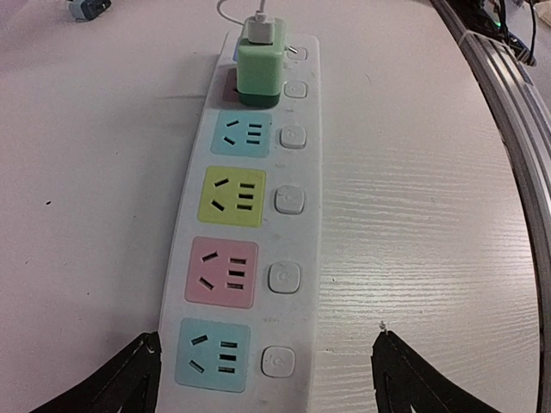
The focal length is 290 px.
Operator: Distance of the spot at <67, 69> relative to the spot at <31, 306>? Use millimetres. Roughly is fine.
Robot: 237
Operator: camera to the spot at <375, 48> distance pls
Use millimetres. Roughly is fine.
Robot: 263
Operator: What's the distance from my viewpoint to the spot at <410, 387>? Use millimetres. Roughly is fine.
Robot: 64
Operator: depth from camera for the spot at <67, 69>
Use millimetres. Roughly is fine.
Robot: 239
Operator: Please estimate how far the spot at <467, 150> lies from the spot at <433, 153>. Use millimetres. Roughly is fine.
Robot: 44
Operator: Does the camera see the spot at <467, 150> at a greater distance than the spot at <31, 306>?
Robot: Yes.
